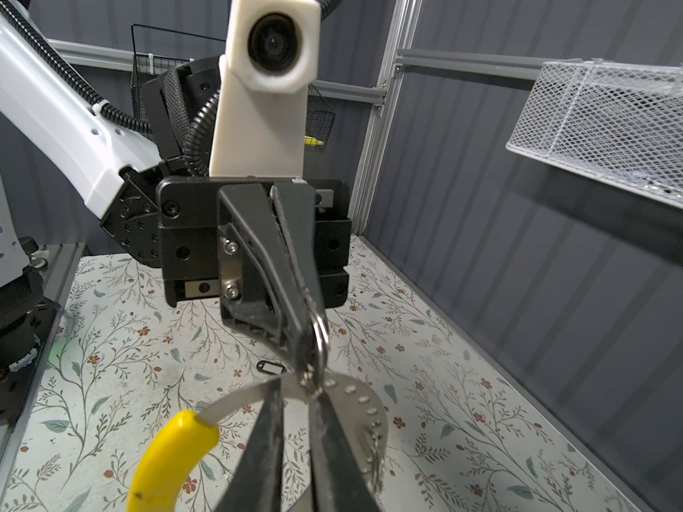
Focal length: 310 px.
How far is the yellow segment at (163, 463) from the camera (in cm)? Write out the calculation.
Actual size ≈ 1.6 cm
Opposite edges: (145, 452), (186, 478)
Apparent size = √((186 − 145)² + (478 − 452)²) = 49 px
Distance = focal length × actual size ÷ apparent size = 310 × 1.6 ÷ 49 = 10.1 cm
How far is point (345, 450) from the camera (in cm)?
6.8
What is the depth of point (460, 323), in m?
0.672
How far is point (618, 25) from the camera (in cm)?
41.3
